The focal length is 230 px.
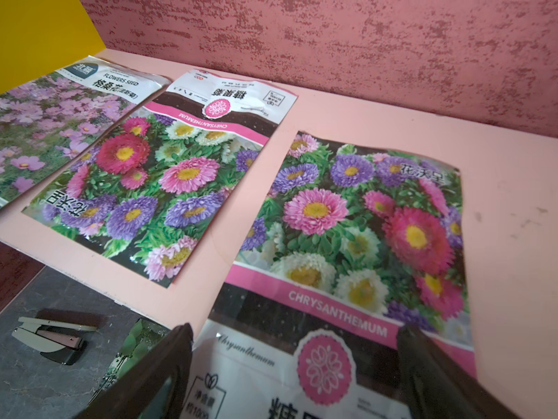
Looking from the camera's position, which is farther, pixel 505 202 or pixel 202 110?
pixel 202 110

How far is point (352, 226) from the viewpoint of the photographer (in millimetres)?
128

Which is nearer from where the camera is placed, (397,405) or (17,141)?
(397,405)

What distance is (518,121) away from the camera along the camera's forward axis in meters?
0.28

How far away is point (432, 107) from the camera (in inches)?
12.05

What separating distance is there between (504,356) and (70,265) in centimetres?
20.9

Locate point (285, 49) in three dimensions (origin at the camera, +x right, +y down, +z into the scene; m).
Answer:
(0.010, -0.210, 0.326)

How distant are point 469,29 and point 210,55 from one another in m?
0.35

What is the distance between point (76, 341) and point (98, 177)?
1.603ft

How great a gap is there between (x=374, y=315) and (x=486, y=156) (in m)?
0.14

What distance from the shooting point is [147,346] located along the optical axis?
1.571 feet

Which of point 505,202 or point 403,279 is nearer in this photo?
point 403,279

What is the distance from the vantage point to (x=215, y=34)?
1.151 feet

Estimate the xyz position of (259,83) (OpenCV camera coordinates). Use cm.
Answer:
(-1.7, -10.6, 21.0)

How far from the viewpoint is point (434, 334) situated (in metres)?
0.10

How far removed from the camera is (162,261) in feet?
0.41

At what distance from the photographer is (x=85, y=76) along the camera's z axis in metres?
0.23
